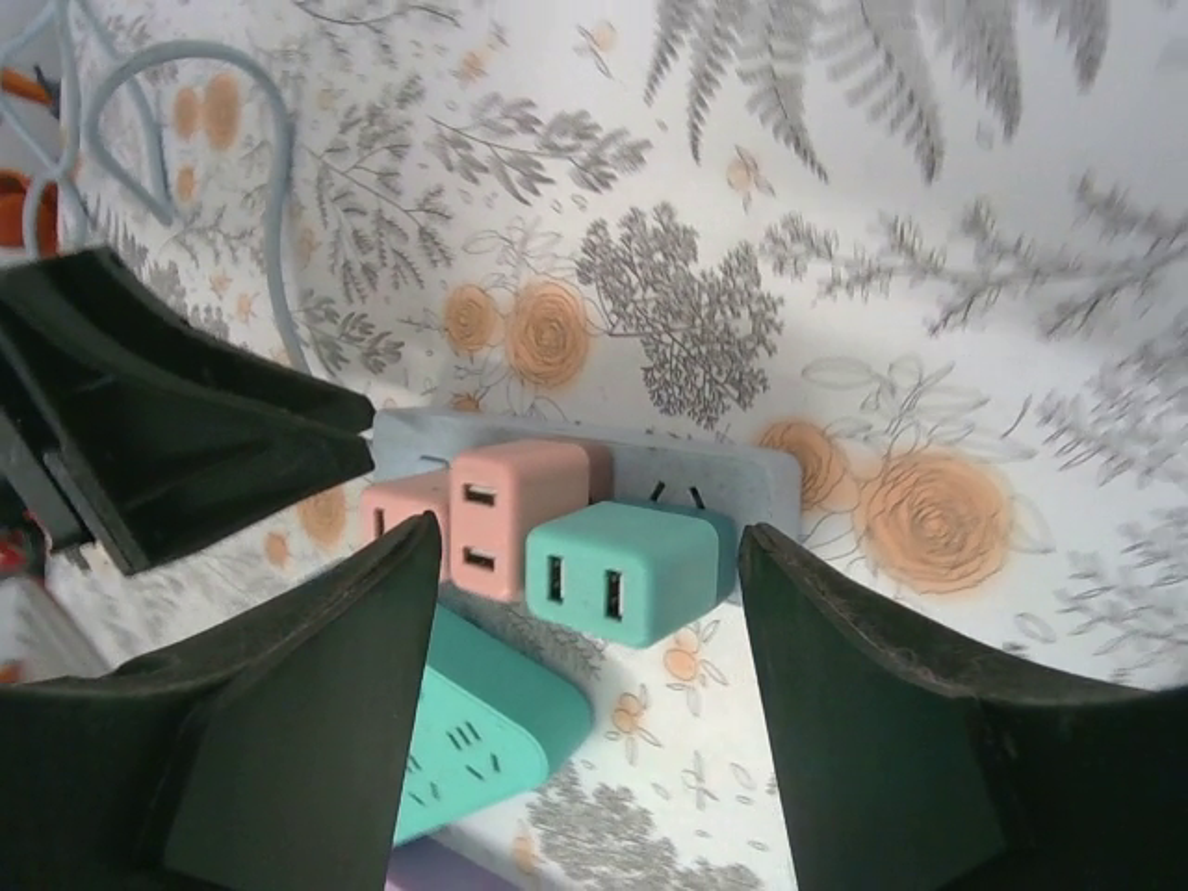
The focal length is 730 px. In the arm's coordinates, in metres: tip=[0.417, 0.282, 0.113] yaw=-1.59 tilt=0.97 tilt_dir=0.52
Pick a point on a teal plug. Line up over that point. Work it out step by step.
Teal plug: at (630, 568)
Spot straight below the gripper: (740, 496)
Offset right in the picture ≈ -0.006 m
Offset up in the picture ≈ -0.012 m
Picture right, in the arm's axes = (cos(yaw), sin(yaw)) = (cos(-1.59), sin(-1.59)) = (-0.019, -1.000)
Picture up, in the arm's axes = (-sin(yaw), cos(yaw)) = (1.000, -0.019)
Move = offset right · picture right + offset up · picture up = -0.006 · (-0.019, -1.000) + (-0.012) · (1.000, -0.019) = (-0.012, 0.006) m
Goal = tip + move = (0.417, 0.282) + (-0.012, 0.006) = (0.405, 0.288) m
Distance to move = √((-0.012)² + 0.006²) = 0.013 m
Lined up before moving (within 0.02 m)? 0.013 < 0.02, so yes
